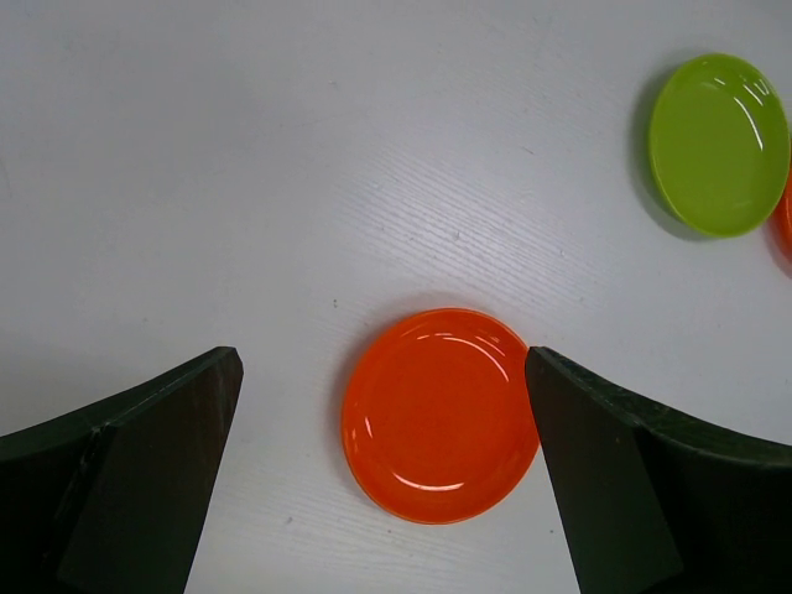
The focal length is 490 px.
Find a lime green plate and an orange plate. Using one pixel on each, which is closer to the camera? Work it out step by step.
Lime green plate: at (719, 133), depth ≈ 40.3 cm
Orange plate: at (438, 430), depth ≈ 34.0 cm
Depths: 34.0 < 40.3
Closer: orange plate
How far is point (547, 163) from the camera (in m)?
0.362
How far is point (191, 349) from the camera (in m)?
0.298
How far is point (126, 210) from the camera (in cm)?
28.5
